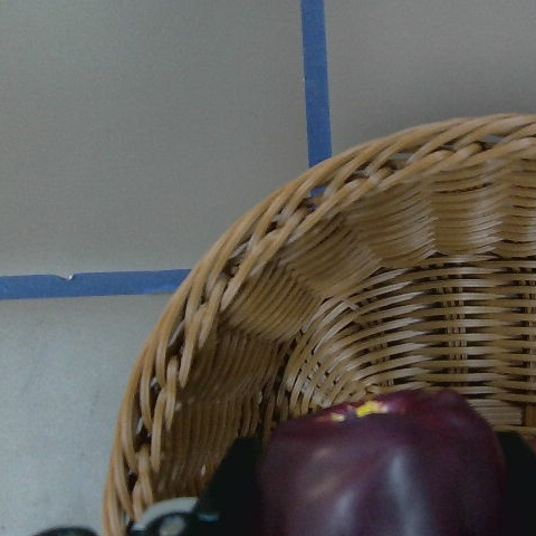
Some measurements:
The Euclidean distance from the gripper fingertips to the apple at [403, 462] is 3.3 centimeters.
